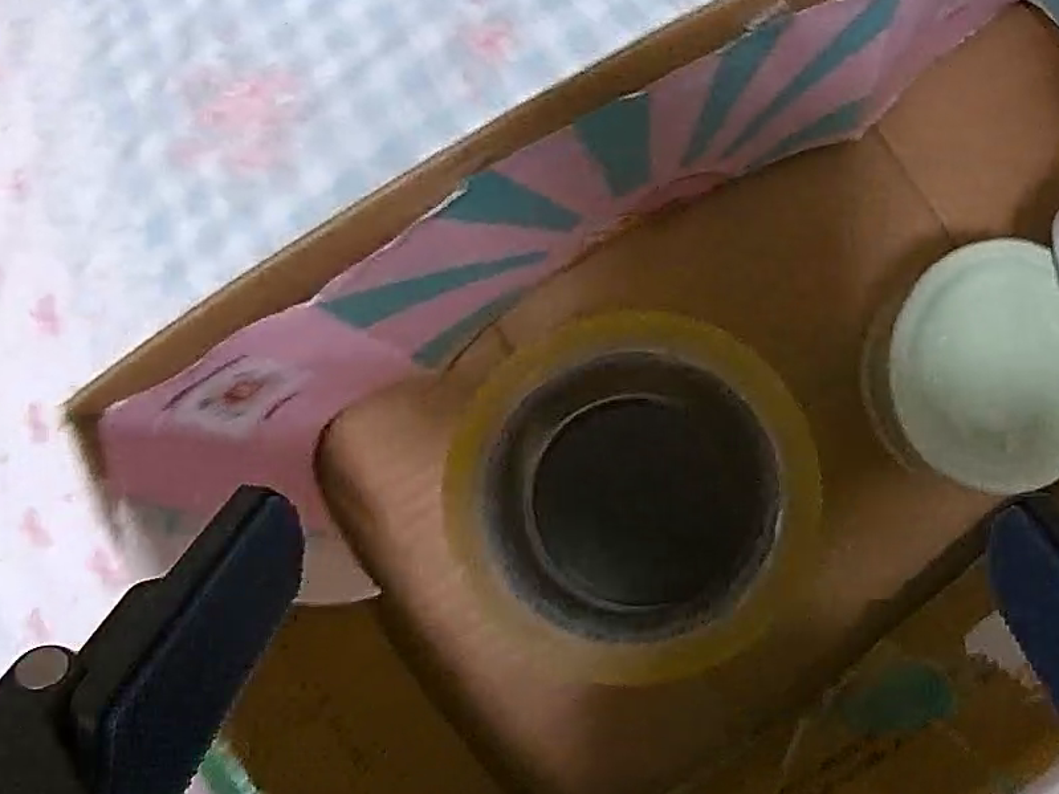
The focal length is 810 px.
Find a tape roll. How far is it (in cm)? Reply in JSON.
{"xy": [630, 485], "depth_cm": 21.3}
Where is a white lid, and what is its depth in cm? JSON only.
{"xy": [1005, 390], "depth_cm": 22.1}
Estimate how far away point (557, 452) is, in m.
0.214
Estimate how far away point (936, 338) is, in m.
0.225
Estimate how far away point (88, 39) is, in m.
0.294
